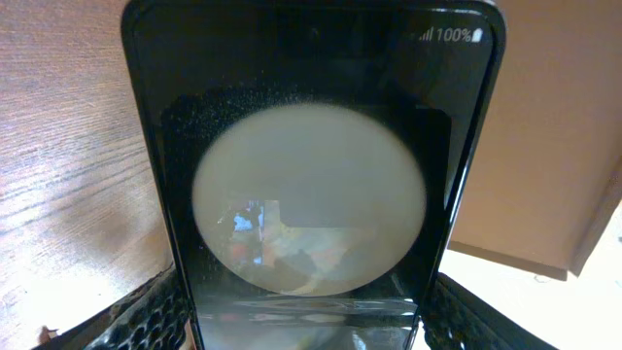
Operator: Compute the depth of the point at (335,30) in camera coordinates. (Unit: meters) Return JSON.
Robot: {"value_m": 0.058}
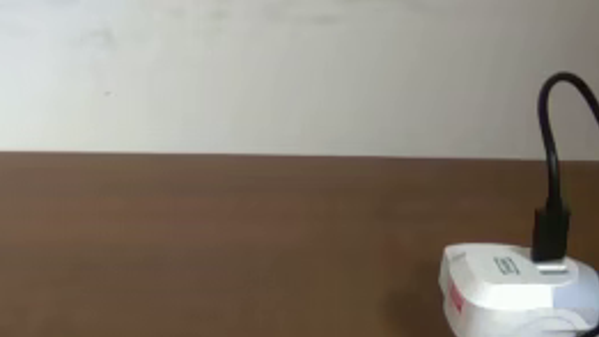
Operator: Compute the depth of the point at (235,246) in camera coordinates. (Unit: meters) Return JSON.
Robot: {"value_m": 0.489}
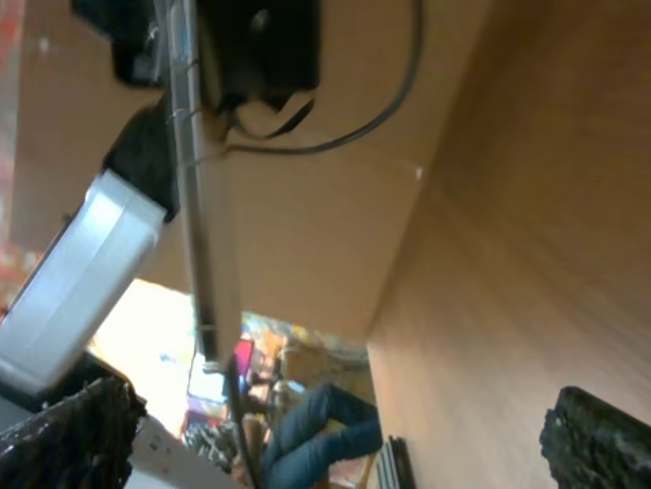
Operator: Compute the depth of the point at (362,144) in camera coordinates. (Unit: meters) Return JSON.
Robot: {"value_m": 0.787}
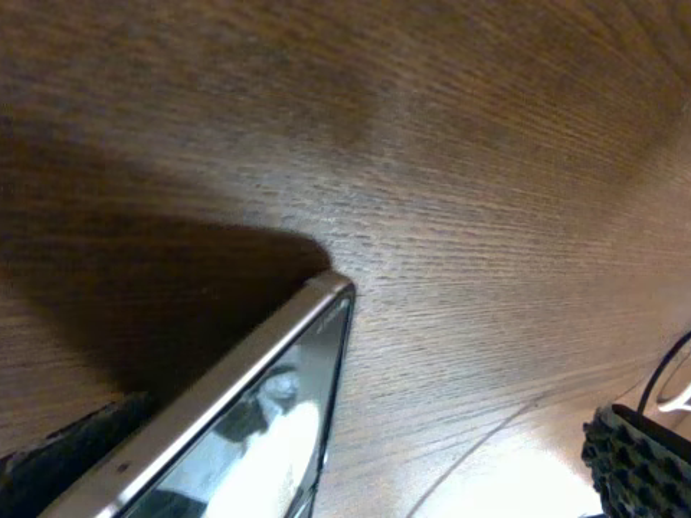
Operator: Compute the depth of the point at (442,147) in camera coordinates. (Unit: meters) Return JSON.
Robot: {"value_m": 0.100}
